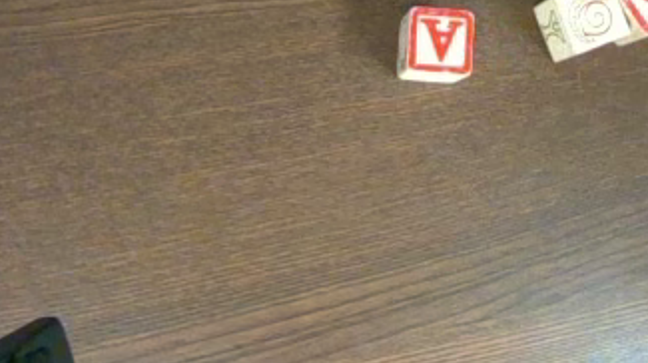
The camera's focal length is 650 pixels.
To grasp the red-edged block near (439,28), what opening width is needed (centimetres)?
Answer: 3.4 cm
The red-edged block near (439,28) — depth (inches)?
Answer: 11.6 in
